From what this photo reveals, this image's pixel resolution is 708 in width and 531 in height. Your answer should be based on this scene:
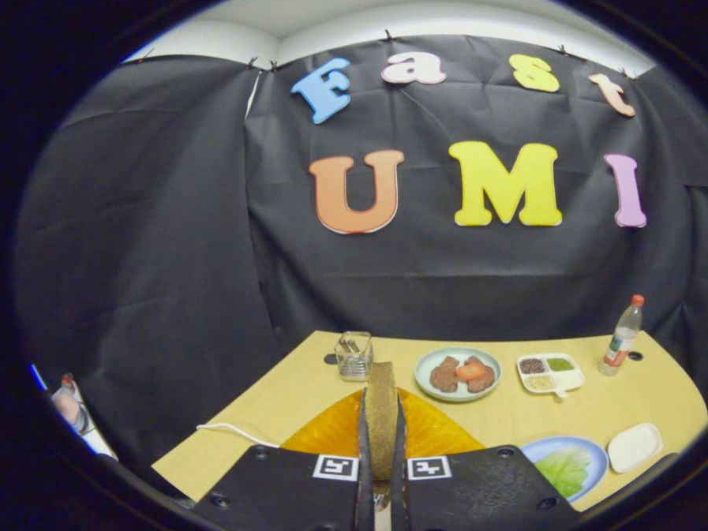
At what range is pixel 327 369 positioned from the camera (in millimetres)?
603

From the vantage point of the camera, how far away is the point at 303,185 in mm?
846

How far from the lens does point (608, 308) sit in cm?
54.4

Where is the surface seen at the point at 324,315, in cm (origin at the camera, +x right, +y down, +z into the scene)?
(-11.2, 21.0, 92.8)

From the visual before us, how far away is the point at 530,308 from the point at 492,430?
0.519 metres

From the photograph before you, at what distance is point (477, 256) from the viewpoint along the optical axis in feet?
2.332

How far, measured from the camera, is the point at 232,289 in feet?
2.637

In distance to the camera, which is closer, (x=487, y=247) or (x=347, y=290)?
(x=487, y=247)

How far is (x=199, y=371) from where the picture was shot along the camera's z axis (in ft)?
2.131

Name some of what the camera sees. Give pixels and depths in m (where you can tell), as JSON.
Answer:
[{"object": "orange mat", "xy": [432, 434]}, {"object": "white divided tray", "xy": [551, 372], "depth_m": 0.404}, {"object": "blue plate", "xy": [594, 454]}, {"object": "small white dish", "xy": [634, 446]}, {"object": "white cable", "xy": [254, 439]}, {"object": "clear glass holder", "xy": [354, 356]}]

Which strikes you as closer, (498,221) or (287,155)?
(498,221)

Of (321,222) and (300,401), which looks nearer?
(300,401)

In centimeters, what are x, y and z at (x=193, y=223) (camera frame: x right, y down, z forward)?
(-51.1, -15.5, 67.2)

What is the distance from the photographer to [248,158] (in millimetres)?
810

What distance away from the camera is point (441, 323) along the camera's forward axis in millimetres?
779

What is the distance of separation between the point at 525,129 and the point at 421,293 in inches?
28.94

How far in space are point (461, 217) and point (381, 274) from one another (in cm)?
32.7

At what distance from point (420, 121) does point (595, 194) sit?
0.654 meters
